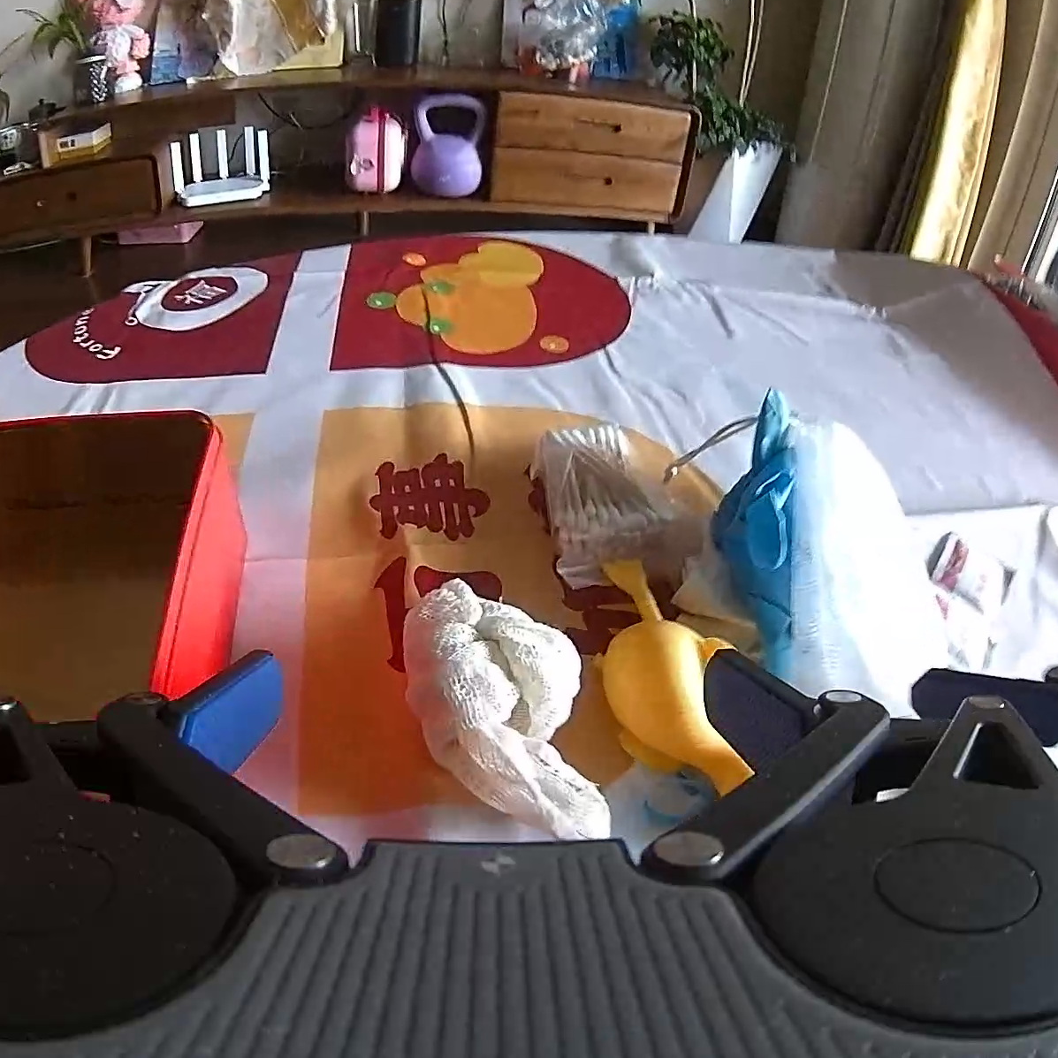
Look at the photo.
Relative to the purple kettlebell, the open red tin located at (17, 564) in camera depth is closer.
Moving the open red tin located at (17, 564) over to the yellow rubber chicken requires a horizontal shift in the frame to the right.
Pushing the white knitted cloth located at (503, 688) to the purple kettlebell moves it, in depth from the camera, farther
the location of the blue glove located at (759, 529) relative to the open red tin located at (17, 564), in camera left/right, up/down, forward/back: 33 centimeters right, 2 centimeters up and 2 centimeters back
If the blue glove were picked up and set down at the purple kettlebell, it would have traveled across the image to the left.
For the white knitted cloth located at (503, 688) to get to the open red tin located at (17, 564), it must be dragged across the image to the left.
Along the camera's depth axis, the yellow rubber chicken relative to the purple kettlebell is closer.
